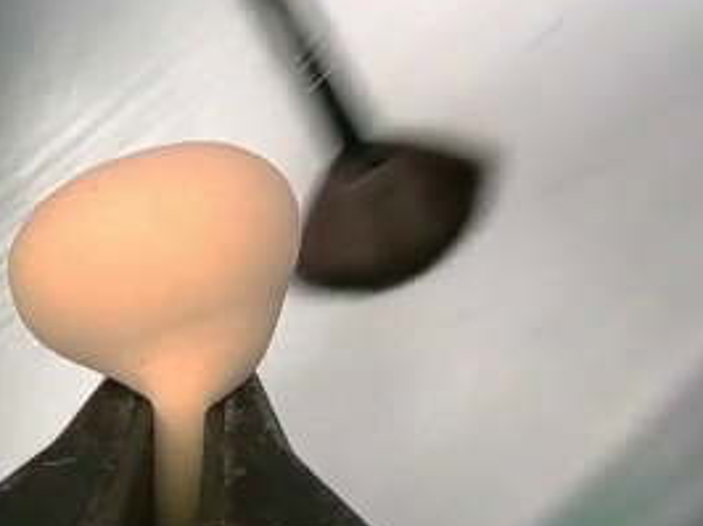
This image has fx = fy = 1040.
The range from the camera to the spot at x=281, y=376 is 34 centimetres.
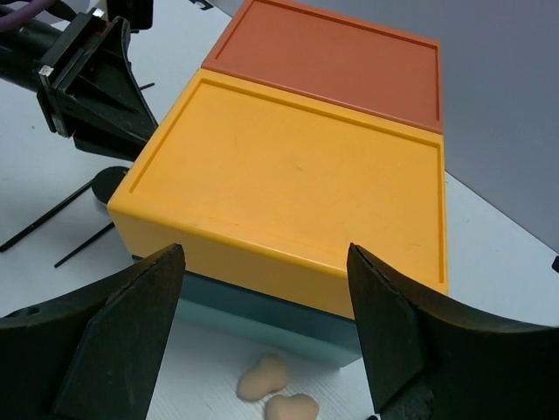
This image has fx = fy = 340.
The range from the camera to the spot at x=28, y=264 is 42 centimetres.
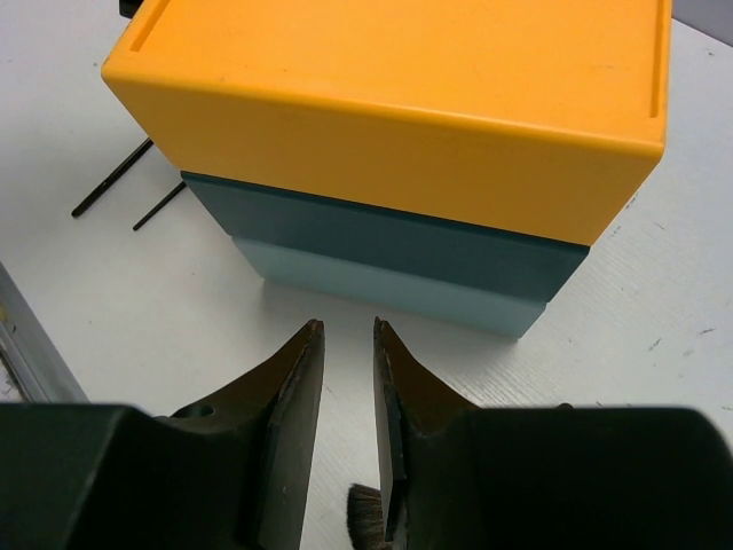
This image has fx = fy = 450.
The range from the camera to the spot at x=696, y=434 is 3 centimetres.
